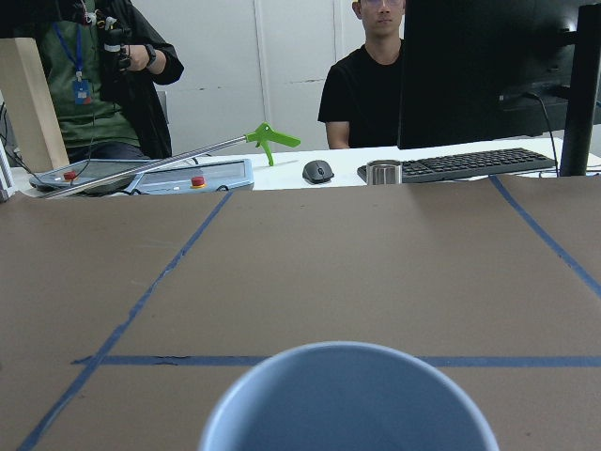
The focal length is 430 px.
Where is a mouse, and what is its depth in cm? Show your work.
Position in the image: (317, 171)
Edges: (302, 174), (331, 169)
Apparent size = √((331 − 302)² + (174 − 169)²) = 29 px
Real size ≈ 7.2 cm
Distance from the camera = focal length × real size / apparent size = 430 × 7.2 / 29 = 106.8 cm
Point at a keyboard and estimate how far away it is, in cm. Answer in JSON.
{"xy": [501, 160], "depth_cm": 102.7}
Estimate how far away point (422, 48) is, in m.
0.65
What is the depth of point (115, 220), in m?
0.62
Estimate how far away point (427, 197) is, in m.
0.60
